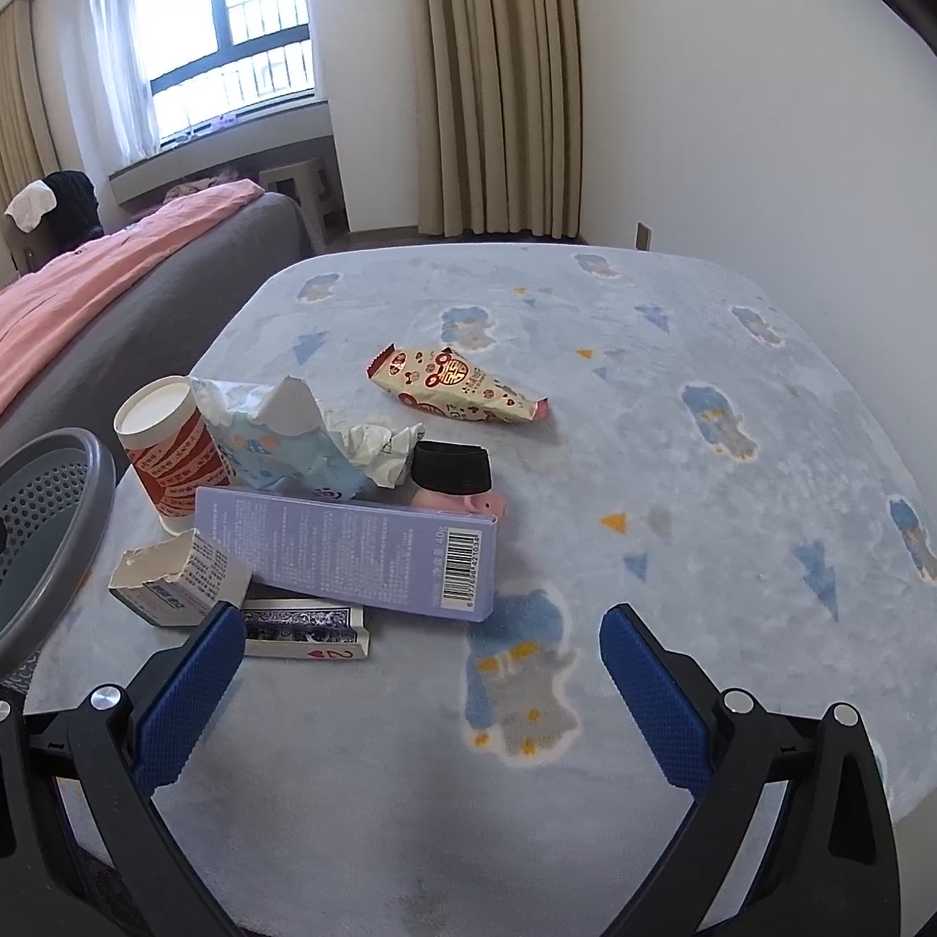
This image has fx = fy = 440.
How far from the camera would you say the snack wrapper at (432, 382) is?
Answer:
~29.4 cm
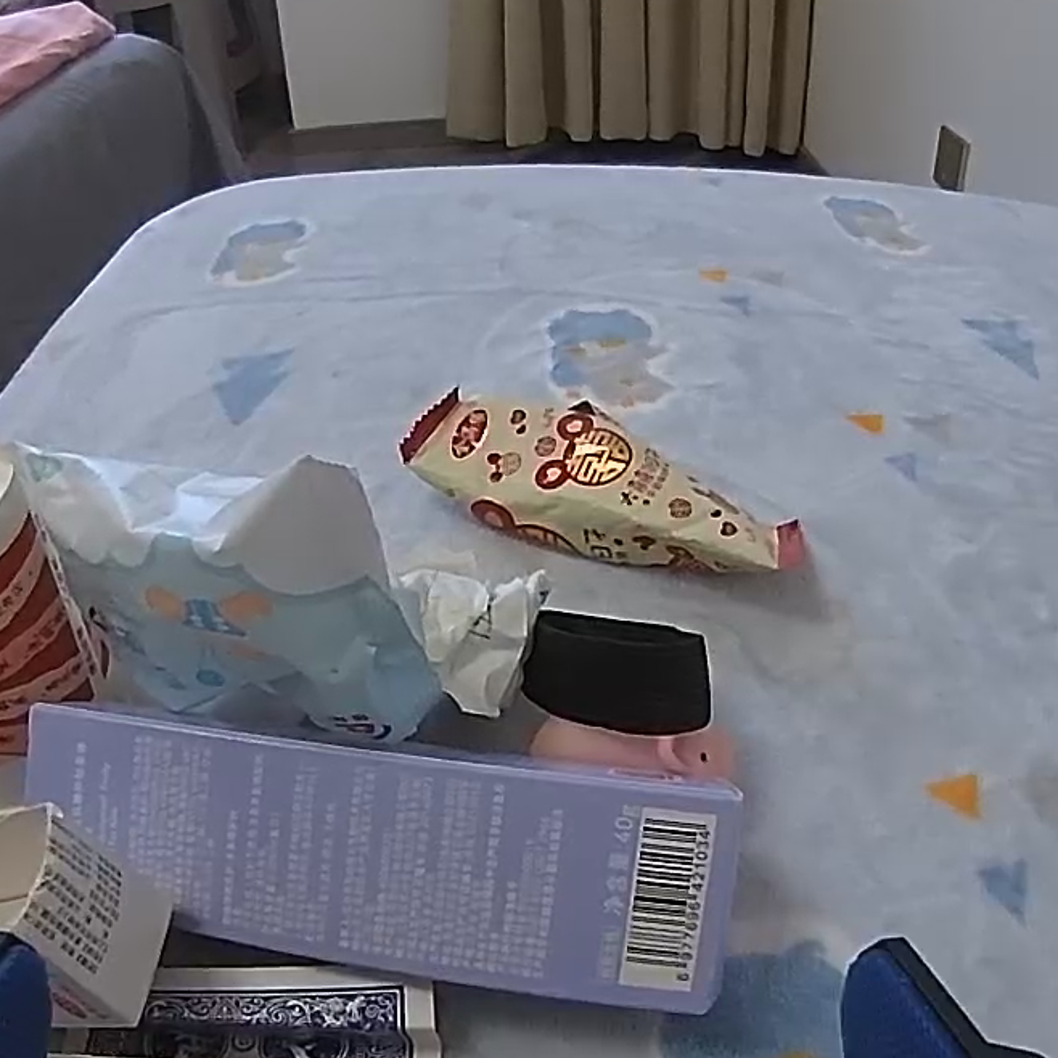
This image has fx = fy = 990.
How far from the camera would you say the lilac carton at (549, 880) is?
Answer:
~18.3 cm
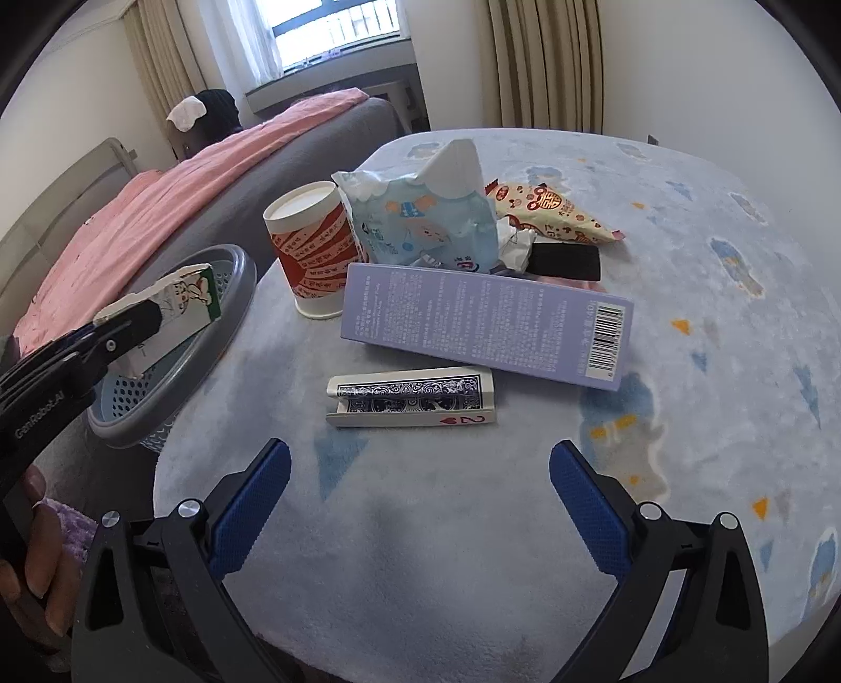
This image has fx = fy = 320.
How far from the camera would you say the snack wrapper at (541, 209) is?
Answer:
~23.0 cm
